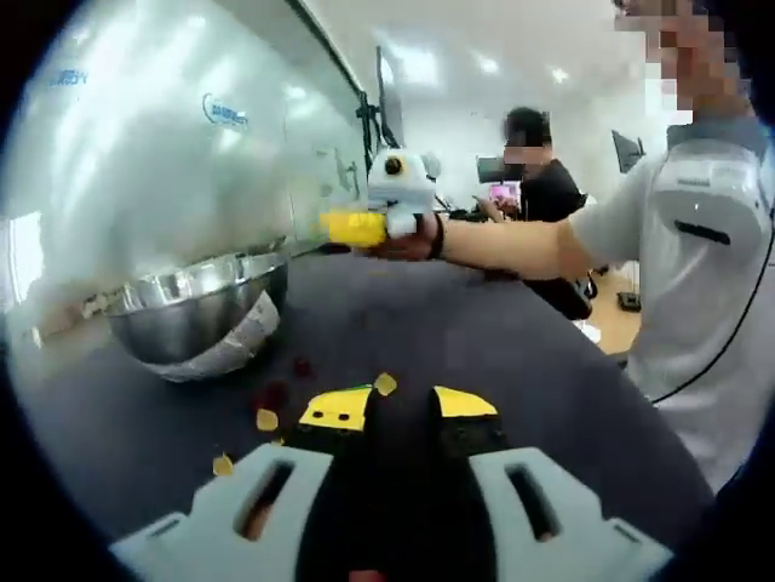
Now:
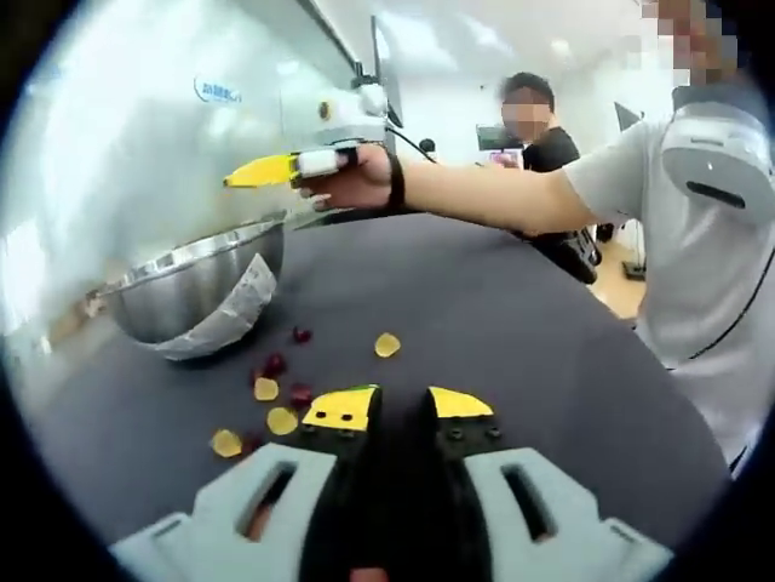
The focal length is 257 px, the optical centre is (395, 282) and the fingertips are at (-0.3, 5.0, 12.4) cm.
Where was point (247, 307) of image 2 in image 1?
[252, 339]
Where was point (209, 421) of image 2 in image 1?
[209, 444]
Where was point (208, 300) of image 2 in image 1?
[214, 330]
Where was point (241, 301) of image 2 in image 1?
[247, 334]
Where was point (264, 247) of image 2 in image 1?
[270, 284]
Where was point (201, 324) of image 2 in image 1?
[206, 353]
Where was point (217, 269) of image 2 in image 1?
[224, 304]
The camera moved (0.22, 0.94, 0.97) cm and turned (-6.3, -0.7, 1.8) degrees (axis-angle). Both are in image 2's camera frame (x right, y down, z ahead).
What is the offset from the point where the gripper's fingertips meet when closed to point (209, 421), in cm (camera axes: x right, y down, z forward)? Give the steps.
Match in image 1: (209, 444)
Lens distortion: too large to triangulate
Estimated depth ≈ 11.5 cm
Right of the camera ≈ -12.1 cm
Down from the camera ≈ 9.0 cm
Offset = (right, down, depth) - fingertips = (-12.1, 9.0, 11.5) - (-0.3, 5.0, 12.4) = (-11.8, 4.0, -0.9) cm
If I closed now, would that point be between the fingertips? no
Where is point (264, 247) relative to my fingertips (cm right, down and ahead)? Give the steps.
Match in image 1: (270, 284)
Lens distortion: too large to triangulate
Estimated depth ≈ 17.1 cm
Right of the camera ≈ -9.7 cm
Down from the camera ≈ -2.6 cm
Offset = (right, down, depth) - fingertips = (-9.7, -2.6, 17.1) - (-0.3, 5.0, 12.4) = (-9.4, -7.6, 4.7) cm
If I closed now, would that point be between the fingertips? no
